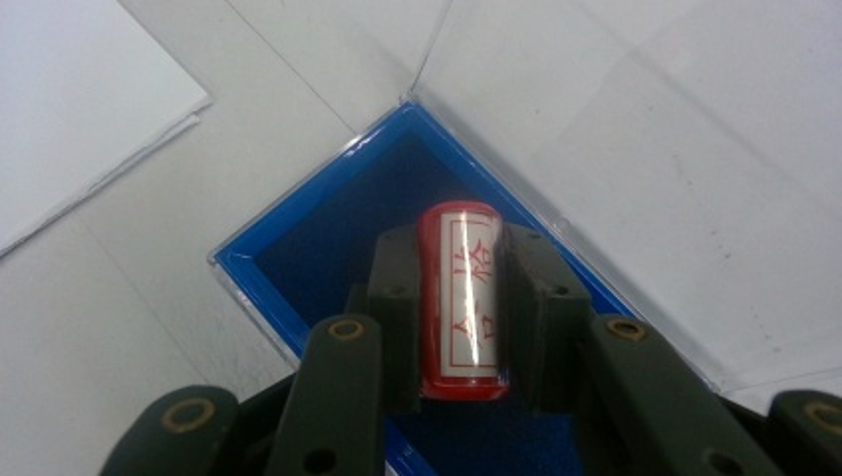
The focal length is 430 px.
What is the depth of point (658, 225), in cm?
15.8
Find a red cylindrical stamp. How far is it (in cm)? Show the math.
Pixel: (459, 225)
Edge pixels: (460, 202), (464, 399)
Apparent size = sqrt((464 - 460)^2 + (399 - 202)^2) = 197 px
Actual size ≈ 4.4 cm
Depth = focal length * actual size / apparent size = 430 * 4.4 / 197 = 9.6 cm
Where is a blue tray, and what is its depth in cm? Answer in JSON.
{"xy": [296, 258], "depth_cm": 13.1}
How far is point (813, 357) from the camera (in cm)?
14.9
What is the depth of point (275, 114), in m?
0.16
